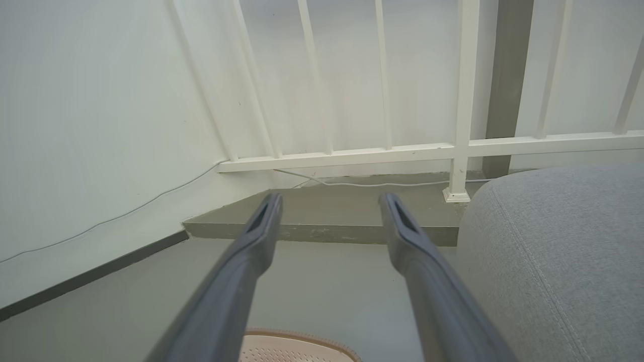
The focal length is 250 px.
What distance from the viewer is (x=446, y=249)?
0.685 metres
